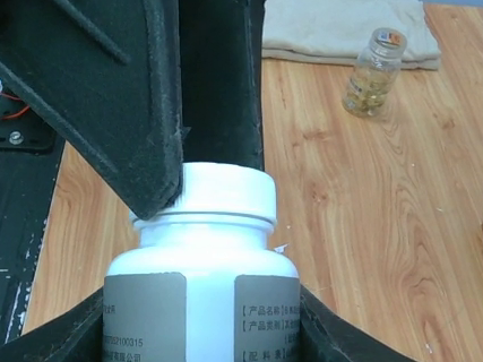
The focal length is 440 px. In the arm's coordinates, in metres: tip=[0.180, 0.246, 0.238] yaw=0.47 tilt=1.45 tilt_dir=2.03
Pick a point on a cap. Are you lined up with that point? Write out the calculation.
Cap: pixel (220, 189)
Spot straight below the gripper: (206, 290)
Offset right in the image: about -0.002 m
Offset up in the image: about -0.004 m
Image right, in the arm's axes = (cos(yaw), sin(yaw)) = (cos(0.47), sin(0.47)) = (0.892, 0.453)
Image up, in the arm's axes = (-sin(yaw), cos(yaw)) = (-0.453, 0.892)
Move = offset right * image right + offset up * image up = -0.002 * (0.892, 0.453) + (-0.004) * (-0.453, 0.892) = (0.000, -0.004) m
New position = tip + move = (0.180, 0.246) + (0.000, -0.004) = (0.180, 0.242) m
Length of the move = sqrt(0.000^2 + (-0.004)^2) = 0.004 m
Lined up (within 0.02 m)? 0.004 < 0.02, so yes
